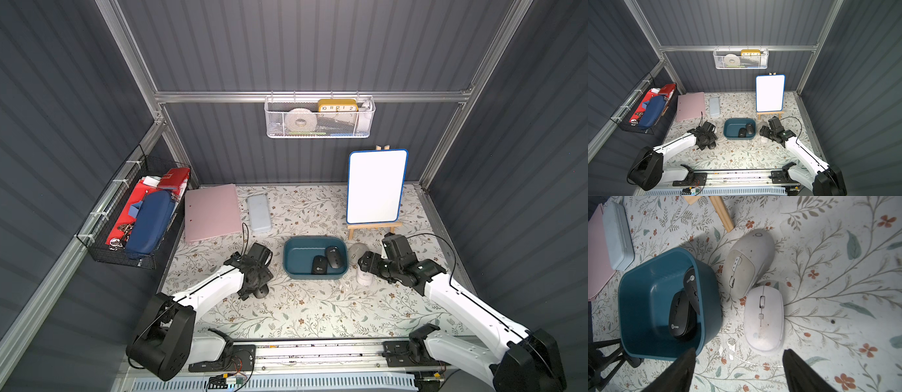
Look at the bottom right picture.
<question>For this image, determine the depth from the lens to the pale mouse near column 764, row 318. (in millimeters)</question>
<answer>Approximately 153 mm.</answer>
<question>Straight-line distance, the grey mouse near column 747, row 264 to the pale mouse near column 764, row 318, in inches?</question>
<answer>Somewhere around 2.9 in.</answer>
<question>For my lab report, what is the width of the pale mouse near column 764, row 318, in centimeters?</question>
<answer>Maybe 5.6 cm.</answer>
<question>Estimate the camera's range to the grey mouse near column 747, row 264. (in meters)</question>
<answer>I'd say 0.153 m.</answer>
